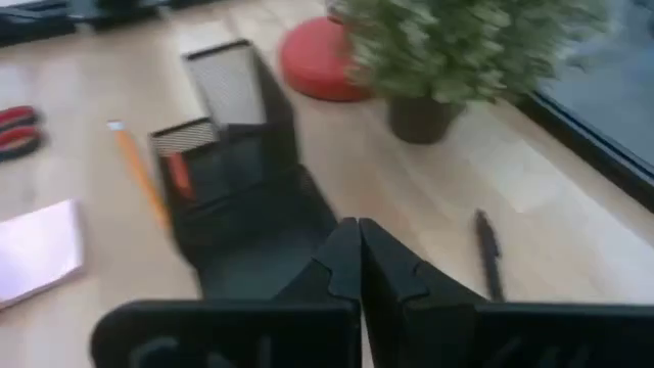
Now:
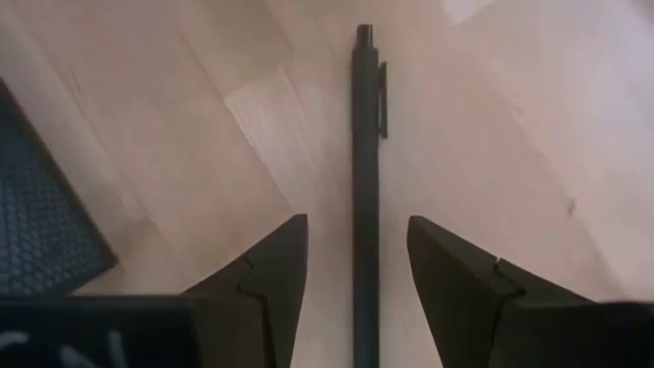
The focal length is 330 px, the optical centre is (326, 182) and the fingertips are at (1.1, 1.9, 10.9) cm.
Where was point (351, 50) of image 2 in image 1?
[473, 219]
